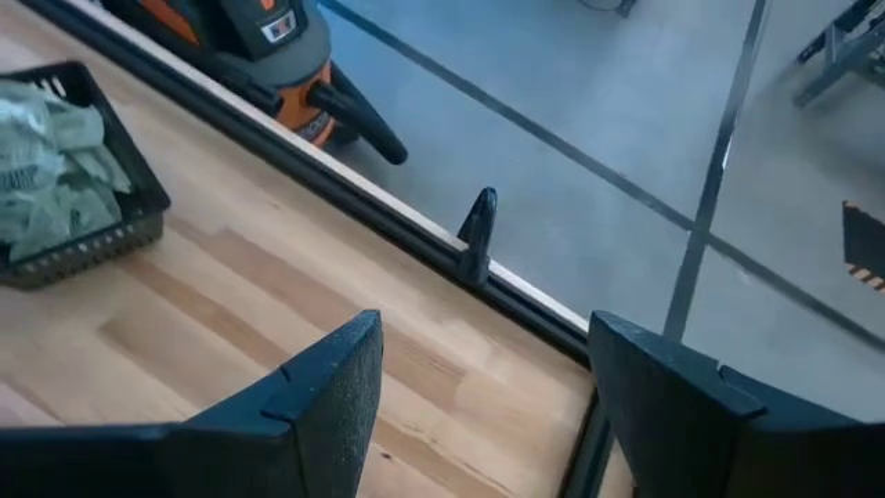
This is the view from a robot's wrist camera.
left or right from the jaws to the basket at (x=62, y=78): Left
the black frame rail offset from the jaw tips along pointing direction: 25.1cm
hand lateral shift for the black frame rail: 0.1cm left
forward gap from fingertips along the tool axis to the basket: 26.3cm
